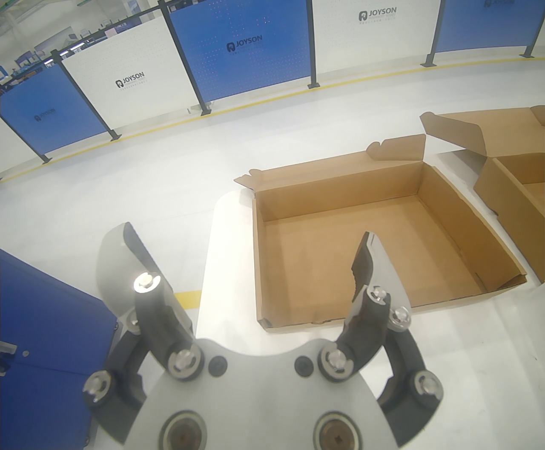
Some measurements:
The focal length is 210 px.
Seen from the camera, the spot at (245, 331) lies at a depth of 0.29m.
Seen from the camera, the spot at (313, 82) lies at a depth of 2.58m.
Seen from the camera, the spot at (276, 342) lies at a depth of 0.28m.
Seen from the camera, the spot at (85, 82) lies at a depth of 2.40m.
